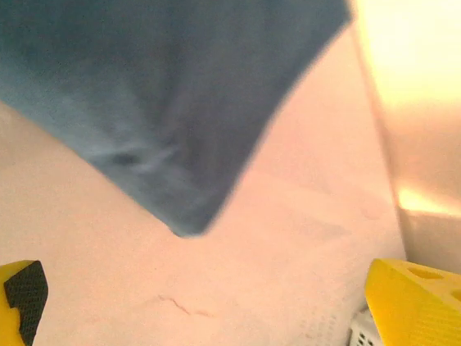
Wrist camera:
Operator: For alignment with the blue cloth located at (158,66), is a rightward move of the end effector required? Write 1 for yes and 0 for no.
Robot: 0
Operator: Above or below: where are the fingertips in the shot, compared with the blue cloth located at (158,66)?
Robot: Below
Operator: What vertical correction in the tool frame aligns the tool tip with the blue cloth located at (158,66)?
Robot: 4.5 centimeters up
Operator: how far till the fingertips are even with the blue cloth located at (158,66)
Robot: About 8.3 centimeters
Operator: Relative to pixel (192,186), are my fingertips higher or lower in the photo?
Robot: Lower
